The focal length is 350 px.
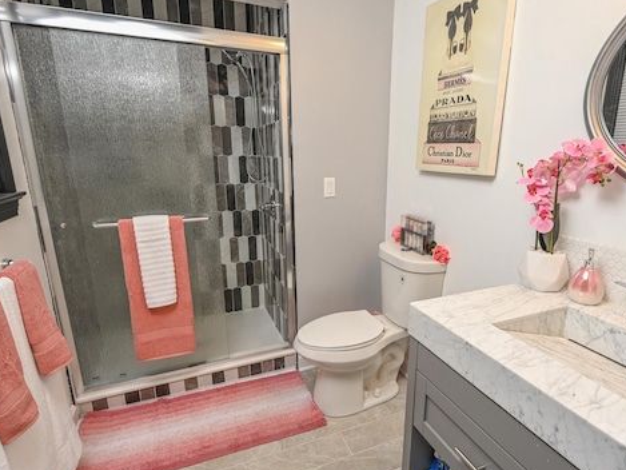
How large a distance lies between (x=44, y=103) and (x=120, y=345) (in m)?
1.19

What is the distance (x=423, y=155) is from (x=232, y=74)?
1.45 m

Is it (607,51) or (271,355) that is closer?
(607,51)

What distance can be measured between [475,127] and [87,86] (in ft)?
5.51

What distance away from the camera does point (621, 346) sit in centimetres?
82

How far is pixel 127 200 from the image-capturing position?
5.80 ft

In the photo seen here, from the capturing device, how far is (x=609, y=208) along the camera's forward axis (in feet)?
3.06

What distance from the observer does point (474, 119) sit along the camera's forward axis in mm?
1341

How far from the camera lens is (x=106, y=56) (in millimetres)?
1635

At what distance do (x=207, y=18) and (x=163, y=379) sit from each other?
2136 millimetres

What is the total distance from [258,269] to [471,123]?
192 centimetres

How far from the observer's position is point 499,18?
3.93 ft

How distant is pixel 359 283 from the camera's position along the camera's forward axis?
2.13 m

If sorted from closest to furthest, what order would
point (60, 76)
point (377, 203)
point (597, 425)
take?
1. point (597, 425)
2. point (60, 76)
3. point (377, 203)

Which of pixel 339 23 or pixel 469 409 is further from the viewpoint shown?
pixel 339 23

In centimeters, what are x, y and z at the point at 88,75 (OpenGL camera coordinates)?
(-97, 70, -164)

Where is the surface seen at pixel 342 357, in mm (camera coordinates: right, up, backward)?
(143, -563, -1593)

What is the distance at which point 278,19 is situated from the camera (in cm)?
178

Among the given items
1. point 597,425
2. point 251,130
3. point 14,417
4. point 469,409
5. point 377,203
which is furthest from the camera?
point 251,130

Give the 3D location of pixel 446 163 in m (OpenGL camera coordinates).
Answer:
(0.60, 0.32, -1.52)

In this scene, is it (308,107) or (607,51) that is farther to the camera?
(308,107)

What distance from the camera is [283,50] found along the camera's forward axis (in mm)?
1748

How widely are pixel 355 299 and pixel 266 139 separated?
45.7 inches
